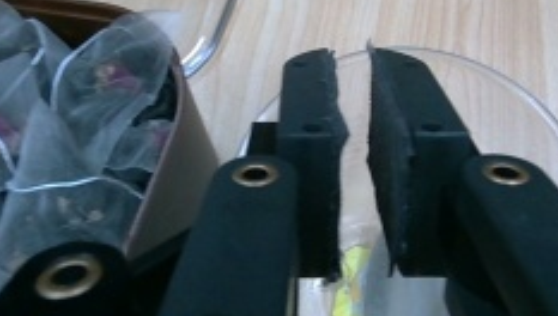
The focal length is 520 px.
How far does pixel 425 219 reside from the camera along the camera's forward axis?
3.43 inches

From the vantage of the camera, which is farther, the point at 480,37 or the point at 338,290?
the point at 480,37

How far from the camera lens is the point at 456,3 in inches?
9.62

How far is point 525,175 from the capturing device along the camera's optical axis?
7.5 cm

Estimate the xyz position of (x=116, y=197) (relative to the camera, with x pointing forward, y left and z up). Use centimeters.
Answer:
(15.3, 4.6, -1.1)

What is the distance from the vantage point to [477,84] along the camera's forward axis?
22.2cm

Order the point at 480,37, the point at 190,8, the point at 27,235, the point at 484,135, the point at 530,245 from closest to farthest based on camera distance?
the point at 530,245
the point at 27,235
the point at 484,135
the point at 480,37
the point at 190,8

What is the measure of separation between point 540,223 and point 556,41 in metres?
0.20

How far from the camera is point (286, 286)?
60mm

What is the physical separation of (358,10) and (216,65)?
0.242ft

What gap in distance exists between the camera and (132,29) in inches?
6.43

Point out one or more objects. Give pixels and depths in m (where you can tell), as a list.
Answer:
- tea bag [370,300]: 0.153 m
- clear glass cup [525,156]

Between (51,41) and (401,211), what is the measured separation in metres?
0.13

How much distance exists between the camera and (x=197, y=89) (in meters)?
0.23

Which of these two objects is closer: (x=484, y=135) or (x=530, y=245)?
(x=530, y=245)

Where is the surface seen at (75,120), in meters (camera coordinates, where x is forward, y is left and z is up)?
(0.160, 0.061, 0.011)

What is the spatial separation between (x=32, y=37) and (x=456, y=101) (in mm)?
164

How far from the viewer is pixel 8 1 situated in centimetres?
17.1
